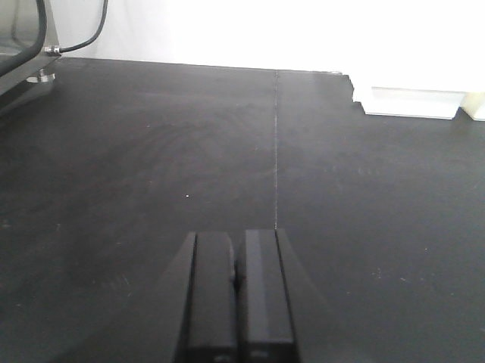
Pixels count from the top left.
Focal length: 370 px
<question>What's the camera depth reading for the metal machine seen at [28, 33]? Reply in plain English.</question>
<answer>Roughly 63.8 centimetres from the viewpoint.</answer>
